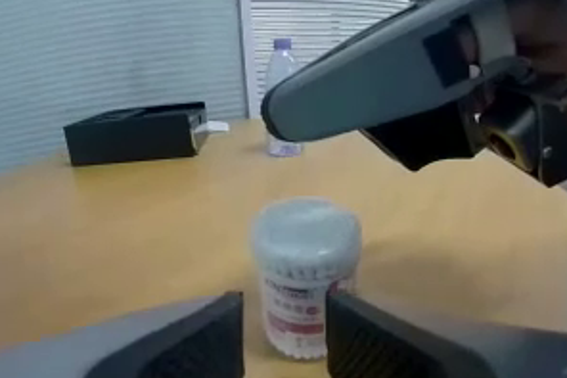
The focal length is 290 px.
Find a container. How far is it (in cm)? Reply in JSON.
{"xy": [303, 275], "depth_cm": 12.1}
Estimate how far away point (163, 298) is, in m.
0.186
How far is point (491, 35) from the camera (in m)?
0.089
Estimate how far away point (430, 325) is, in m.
0.068
